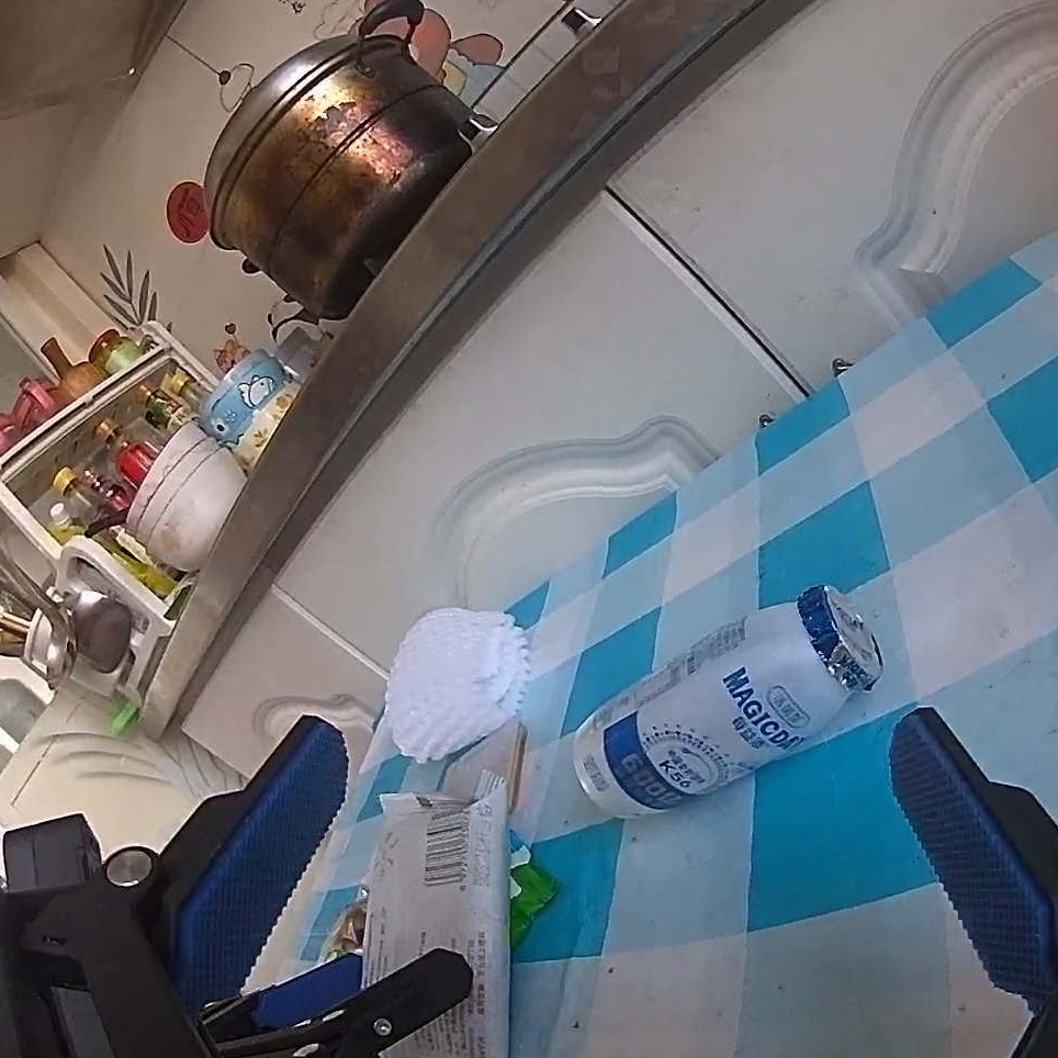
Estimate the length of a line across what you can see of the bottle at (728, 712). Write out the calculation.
Actual span ~ 4.1 cm
Edge pixels: (694, 645), (758, 768)
Apparent span = sqrt((758 - 694)**2 + (768 - 645)**2) = 139 px
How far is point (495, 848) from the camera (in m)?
0.232
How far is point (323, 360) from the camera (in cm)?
35.6
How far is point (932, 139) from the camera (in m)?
0.269
